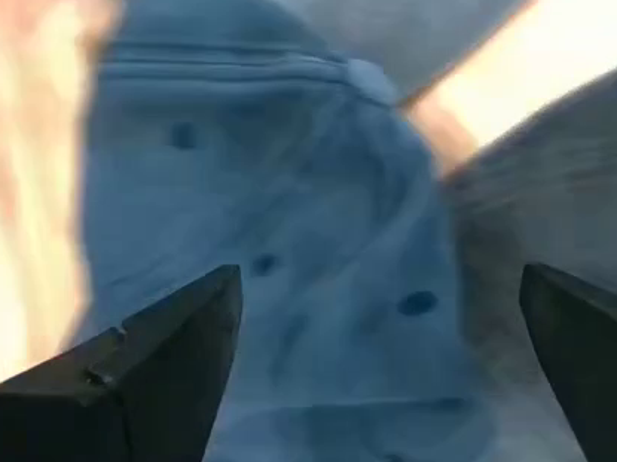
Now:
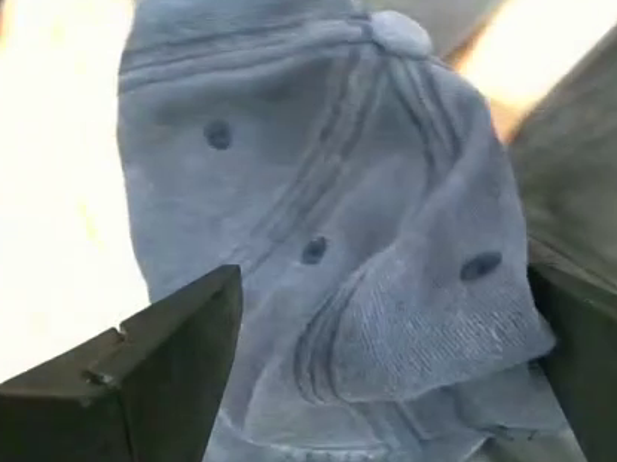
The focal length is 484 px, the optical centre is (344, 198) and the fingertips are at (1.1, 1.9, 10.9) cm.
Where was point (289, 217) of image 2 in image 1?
[243, 228]
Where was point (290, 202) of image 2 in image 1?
[246, 214]
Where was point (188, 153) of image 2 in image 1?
[151, 149]
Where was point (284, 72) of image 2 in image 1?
[259, 93]
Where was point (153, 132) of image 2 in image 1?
[122, 124]
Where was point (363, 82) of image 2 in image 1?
[330, 116]
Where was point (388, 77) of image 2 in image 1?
[353, 117]
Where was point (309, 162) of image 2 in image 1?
[268, 179]
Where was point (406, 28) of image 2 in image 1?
[376, 79]
